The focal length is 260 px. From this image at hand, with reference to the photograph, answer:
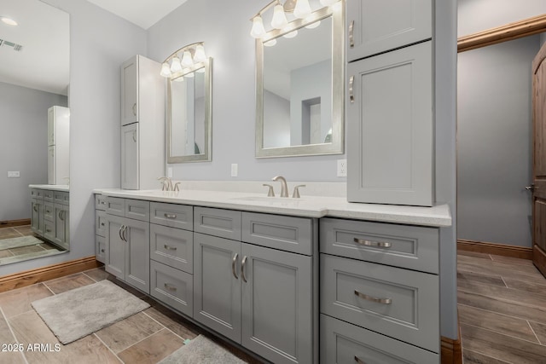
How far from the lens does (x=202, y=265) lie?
1.53 metres

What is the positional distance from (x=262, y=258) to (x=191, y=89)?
6.77 ft

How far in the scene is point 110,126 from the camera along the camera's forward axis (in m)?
2.90

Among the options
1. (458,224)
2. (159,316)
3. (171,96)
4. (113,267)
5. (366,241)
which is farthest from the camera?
(458,224)

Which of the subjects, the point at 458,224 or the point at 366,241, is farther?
the point at 458,224

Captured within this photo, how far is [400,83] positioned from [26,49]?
3.16m

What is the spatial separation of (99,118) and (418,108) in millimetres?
3080

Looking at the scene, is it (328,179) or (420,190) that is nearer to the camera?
(420,190)

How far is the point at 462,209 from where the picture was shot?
3.36 metres

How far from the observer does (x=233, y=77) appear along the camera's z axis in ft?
7.43

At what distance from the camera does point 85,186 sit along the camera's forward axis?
271cm

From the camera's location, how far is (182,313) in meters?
1.67

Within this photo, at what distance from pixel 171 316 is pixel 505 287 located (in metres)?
2.77

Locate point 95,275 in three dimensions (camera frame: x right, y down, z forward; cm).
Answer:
(-177, 94, 256)

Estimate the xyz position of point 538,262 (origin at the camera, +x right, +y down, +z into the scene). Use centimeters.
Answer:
(269, 82, 258)

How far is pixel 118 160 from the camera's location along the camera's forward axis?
2.98m

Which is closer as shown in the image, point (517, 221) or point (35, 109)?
point (35, 109)

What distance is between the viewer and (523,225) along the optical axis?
299 centimetres

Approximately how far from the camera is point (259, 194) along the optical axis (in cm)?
200

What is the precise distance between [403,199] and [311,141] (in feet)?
2.57

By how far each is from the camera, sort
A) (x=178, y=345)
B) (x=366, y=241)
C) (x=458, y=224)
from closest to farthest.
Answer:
1. (x=366, y=241)
2. (x=178, y=345)
3. (x=458, y=224)

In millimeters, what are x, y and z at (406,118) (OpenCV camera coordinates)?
(620, -293, 1188)

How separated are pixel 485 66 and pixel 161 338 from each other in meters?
4.43
